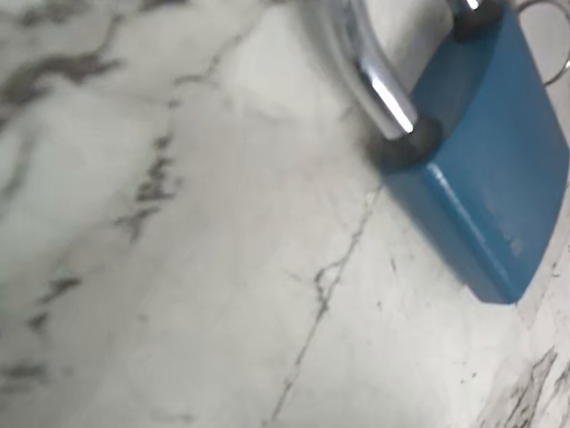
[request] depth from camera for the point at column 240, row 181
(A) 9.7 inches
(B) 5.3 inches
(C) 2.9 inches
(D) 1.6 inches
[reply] (C) 2.9 inches
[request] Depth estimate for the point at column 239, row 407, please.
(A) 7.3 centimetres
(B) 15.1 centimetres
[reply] (A) 7.3 centimetres
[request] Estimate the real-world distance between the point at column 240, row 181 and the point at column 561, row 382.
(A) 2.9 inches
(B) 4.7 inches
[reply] (B) 4.7 inches
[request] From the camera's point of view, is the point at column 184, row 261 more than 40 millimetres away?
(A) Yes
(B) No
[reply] (A) Yes
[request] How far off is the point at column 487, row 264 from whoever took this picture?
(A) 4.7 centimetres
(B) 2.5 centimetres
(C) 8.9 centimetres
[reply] (C) 8.9 centimetres
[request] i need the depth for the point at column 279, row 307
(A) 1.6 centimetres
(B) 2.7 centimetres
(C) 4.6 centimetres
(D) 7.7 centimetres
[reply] (D) 7.7 centimetres
